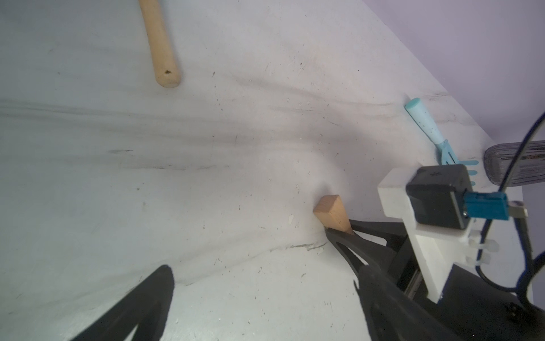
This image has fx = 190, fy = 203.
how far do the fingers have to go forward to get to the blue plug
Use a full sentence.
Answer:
The axial distance from the jaws to the blue plug is 3.3 centimetres.
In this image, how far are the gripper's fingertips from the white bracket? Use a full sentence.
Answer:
The white bracket is located 12.1 centimetres from the end effector's fingertips.
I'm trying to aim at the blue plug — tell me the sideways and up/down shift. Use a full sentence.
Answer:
The horizontal and vertical correction to target the blue plug is 13.6 centimetres right and 1.4 centimetres up.
